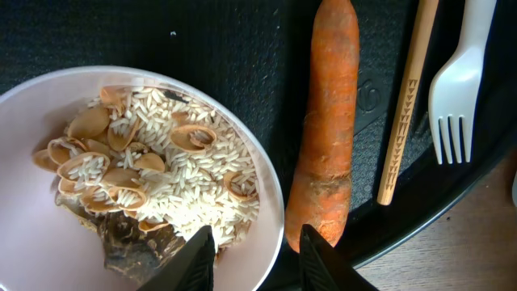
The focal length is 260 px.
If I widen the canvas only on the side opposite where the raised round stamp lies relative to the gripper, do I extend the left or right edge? Left.
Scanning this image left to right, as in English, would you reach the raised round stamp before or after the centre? After.
